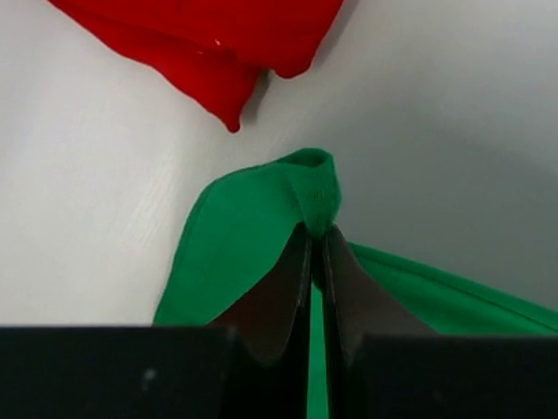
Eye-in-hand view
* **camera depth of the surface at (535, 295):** 37.9 cm
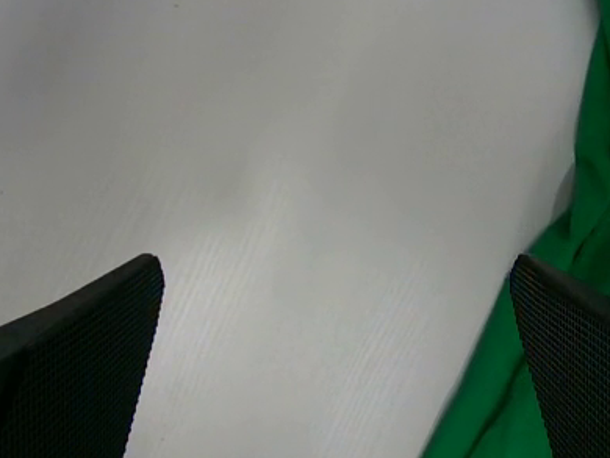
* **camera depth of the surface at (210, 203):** 41.6 cm
